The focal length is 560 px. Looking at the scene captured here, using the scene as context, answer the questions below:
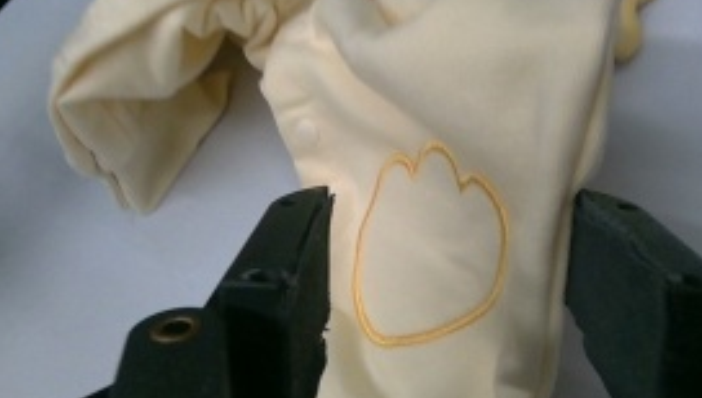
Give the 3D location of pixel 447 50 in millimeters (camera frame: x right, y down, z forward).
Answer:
(18, -27, 100)

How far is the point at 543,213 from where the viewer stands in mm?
94

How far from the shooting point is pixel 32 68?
0.43 meters

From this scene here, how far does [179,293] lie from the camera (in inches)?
8.94

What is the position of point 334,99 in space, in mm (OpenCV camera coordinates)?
(-5, -30, 171)

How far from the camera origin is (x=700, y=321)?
0.07 m

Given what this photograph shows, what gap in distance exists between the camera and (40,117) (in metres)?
0.38

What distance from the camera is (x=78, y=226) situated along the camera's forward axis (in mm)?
288

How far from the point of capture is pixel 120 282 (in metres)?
0.25

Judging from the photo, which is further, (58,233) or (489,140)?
(58,233)

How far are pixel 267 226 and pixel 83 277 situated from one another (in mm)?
207

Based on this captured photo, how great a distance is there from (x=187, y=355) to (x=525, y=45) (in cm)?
7.0

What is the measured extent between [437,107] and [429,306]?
0.04 metres

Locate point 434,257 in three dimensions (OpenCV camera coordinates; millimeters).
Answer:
(18, 12, 119)

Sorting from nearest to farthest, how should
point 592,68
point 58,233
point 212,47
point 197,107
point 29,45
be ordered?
point 592,68, point 212,47, point 197,107, point 58,233, point 29,45

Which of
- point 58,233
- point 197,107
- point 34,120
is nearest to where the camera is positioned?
point 197,107

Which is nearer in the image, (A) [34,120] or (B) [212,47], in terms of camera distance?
(B) [212,47]

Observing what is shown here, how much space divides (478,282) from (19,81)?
43.2cm

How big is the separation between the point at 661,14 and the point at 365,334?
0.477 feet

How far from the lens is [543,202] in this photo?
0.308ft

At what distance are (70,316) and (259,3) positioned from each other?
158 millimetres

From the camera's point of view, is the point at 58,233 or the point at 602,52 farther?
the point at 58,233

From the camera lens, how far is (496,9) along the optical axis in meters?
0.09
